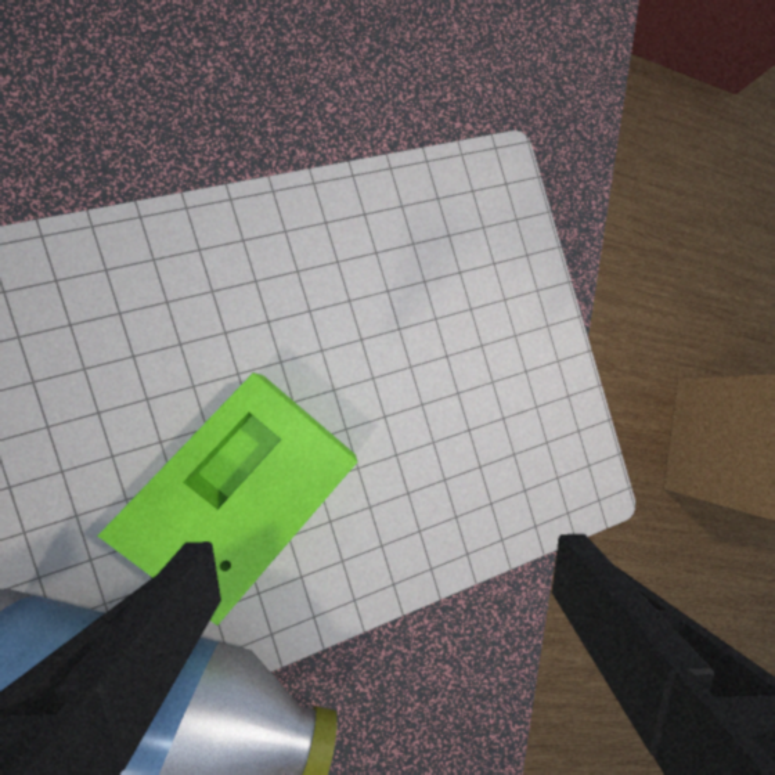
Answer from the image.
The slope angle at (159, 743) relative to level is 26 degrees.
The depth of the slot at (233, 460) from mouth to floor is 2 centimetres.
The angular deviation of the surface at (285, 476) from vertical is 90 degrees.
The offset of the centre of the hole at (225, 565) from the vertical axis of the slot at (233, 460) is 6 centimetres.
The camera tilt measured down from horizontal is 81 degrees.
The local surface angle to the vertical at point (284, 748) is 51 degrees.
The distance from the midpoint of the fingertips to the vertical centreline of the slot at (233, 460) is 8 centimetres.
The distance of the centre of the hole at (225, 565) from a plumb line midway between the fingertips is 9 centimetres.
